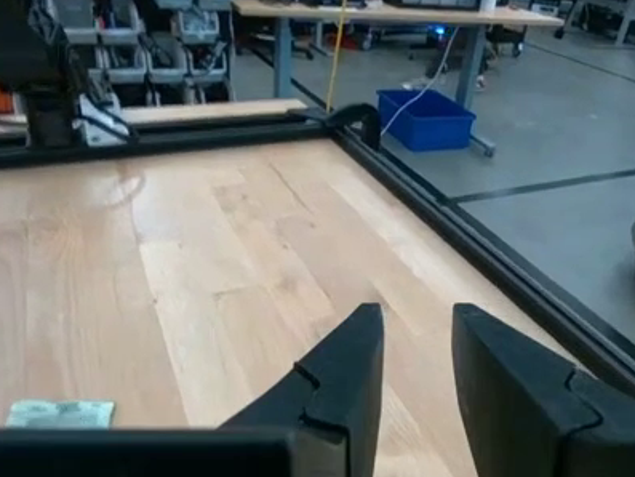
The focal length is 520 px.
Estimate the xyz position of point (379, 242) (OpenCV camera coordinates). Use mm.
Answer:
(67, 4, 545)

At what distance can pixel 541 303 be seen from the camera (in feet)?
1.457

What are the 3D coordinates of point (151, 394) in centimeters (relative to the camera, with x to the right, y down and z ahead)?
(-11.3, 10.7, 36.6)

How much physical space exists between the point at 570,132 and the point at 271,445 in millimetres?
3836

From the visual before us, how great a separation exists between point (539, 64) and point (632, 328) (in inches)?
153.15

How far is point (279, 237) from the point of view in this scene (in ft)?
1.776

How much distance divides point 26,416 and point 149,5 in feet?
6.842

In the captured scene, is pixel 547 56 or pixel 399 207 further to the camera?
pixel 547 56

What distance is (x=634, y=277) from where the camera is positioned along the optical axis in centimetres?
200.2

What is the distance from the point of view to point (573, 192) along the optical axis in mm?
2615

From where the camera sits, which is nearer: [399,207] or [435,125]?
[399,207]

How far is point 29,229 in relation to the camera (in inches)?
20.92

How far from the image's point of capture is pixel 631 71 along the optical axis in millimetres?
4891

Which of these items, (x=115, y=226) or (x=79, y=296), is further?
(x=115, y=226)

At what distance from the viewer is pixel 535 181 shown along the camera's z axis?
268.7cm

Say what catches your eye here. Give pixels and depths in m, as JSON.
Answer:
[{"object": "blue crate", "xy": [423, 119], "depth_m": 2.771}]

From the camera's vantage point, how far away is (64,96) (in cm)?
63.2

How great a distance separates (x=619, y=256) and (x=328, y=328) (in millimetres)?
2145
